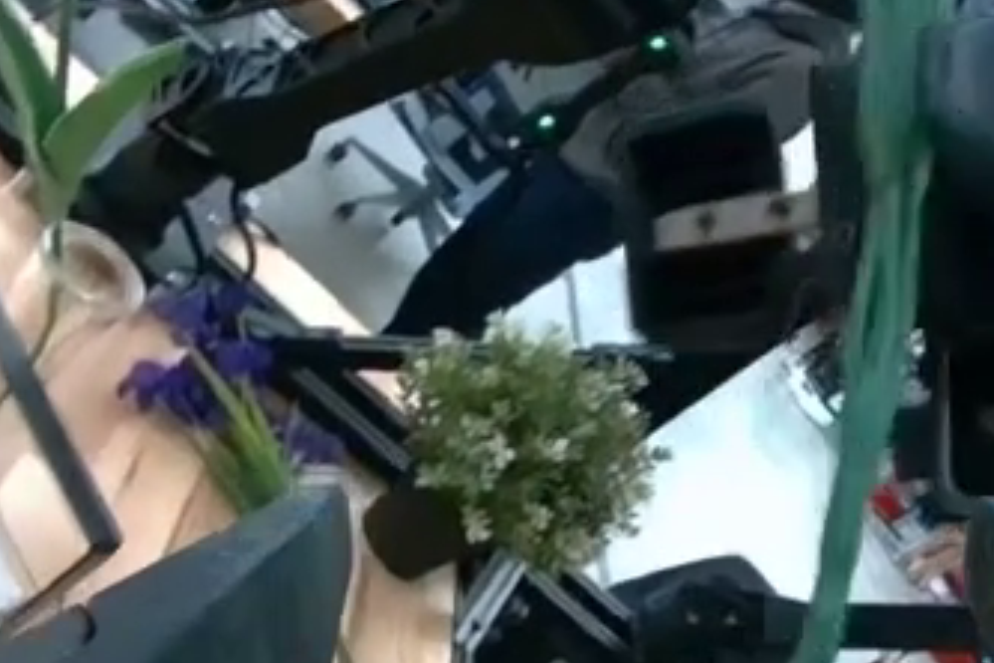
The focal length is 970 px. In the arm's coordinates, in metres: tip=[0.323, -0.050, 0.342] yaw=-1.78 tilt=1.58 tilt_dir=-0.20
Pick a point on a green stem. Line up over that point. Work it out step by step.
Green stem: at (873, 276)
Going straight down, the gripper lands: below the picture
Gap right in the picture ≈ 0.003 m
Gap up in the picture ≈ 0.037 m
Picture right, in the arm's axes = (cos(yaw), sin(yaw)) = (cos(-1.78), sin(-1.78)) = (-0.208, -0.978)
Picture up, in the arm's axes = (-sin(yaw), cos(yaw)) = (0.978, -0.208)
Move = gap right × picture right + gap up × picture up = 0.003 × (-0.208, -0.978) + 0.037 × (0.978, -0.208) = (0.036, -0.011) m
New position = tip + move = (0.323, -0.050) + (0.036, -0.011) = (0.359, -0.061) m
Distance to move = √(0.036² + (-0.011)²) = 0.038 m
Lined up before moving (within 0.02 m)? 0.038 ≥ 0.02, so no
